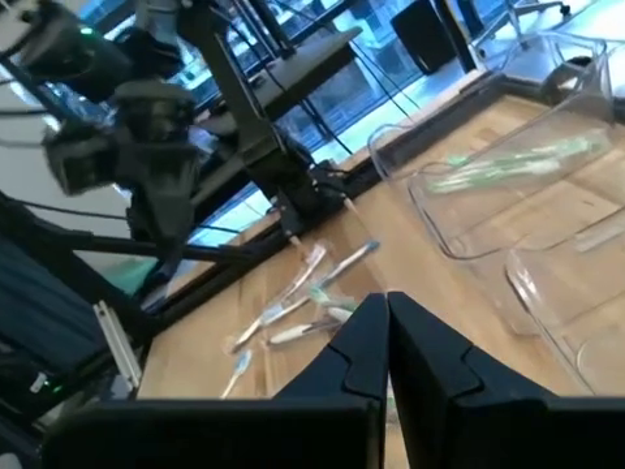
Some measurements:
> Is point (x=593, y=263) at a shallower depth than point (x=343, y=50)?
yes
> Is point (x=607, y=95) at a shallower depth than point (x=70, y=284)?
yes
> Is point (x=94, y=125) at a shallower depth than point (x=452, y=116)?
yes
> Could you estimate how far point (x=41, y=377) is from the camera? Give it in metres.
about 0.805 m
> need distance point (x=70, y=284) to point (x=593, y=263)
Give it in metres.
about 0.710 m
